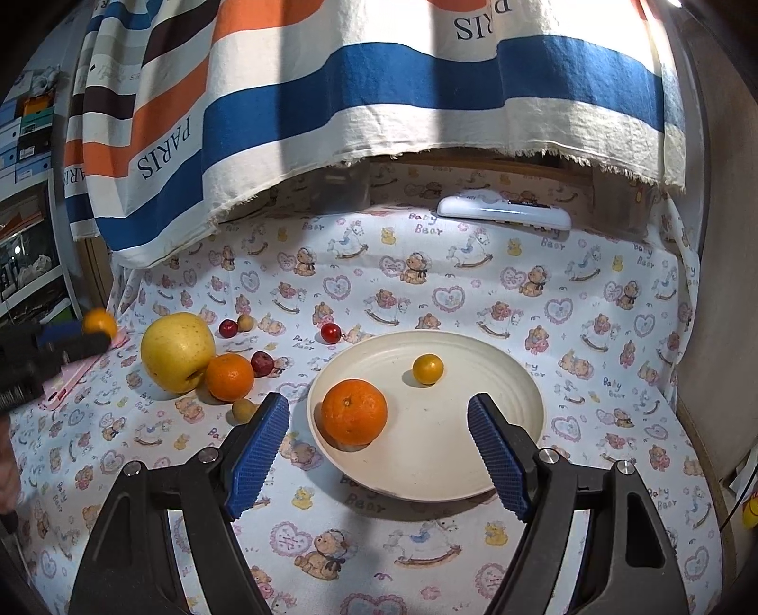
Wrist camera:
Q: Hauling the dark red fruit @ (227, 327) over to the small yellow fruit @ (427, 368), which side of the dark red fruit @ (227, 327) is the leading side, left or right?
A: right
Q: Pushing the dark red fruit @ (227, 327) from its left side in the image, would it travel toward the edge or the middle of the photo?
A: the middle
